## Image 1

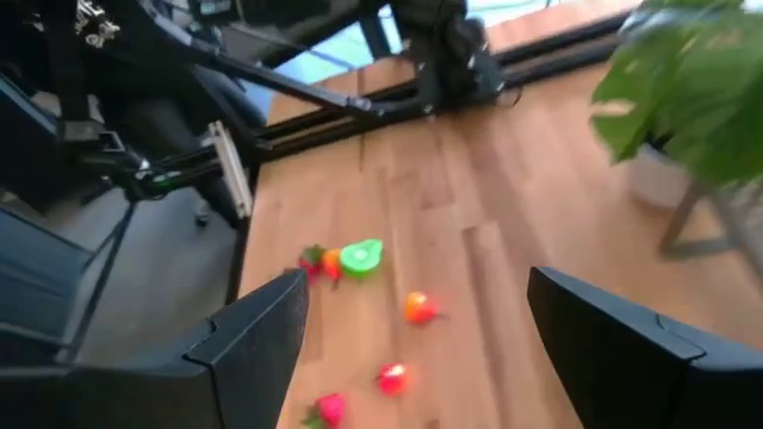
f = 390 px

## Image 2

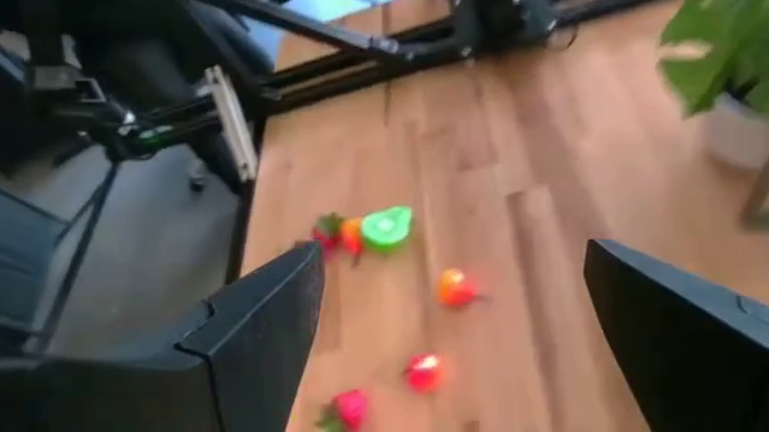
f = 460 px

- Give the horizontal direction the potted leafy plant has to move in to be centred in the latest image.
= left
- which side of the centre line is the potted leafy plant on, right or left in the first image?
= right
